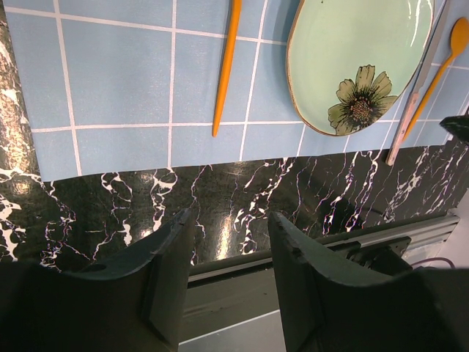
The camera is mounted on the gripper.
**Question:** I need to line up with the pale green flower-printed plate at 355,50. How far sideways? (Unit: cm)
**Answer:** 13.5 cm to the right

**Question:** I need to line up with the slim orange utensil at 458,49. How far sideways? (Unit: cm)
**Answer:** 31.0 cm to the right

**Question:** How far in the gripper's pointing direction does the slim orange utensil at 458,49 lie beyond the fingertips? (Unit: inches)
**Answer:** 12.3 in

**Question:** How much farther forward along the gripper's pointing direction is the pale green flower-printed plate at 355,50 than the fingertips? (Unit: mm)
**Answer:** 233 mm

